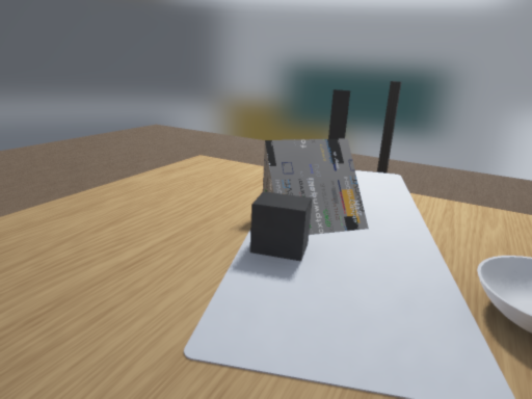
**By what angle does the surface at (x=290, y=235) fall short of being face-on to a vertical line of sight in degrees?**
90 deg

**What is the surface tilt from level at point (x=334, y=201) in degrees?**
52 deg

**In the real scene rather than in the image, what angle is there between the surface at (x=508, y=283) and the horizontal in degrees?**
43 deg

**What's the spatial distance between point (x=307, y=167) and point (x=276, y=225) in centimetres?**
15.3 cm

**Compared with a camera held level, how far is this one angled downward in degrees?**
20 deg

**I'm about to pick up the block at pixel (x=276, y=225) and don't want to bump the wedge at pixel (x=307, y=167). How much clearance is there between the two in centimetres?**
0.7 cm

